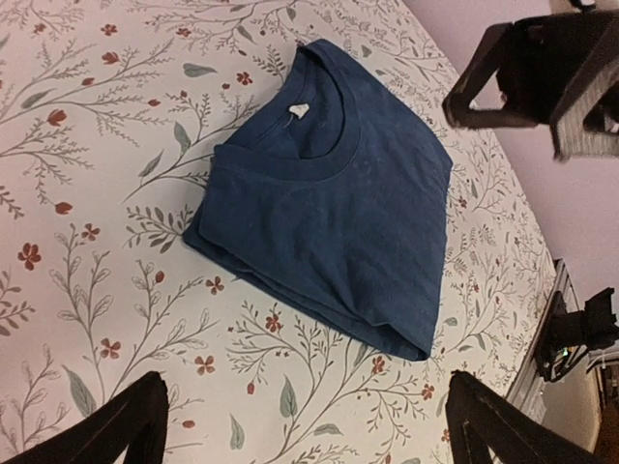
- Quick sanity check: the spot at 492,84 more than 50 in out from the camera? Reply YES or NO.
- NO
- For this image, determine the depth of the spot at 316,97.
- 11.7 in
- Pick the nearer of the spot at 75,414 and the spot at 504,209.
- the spot at 75,414
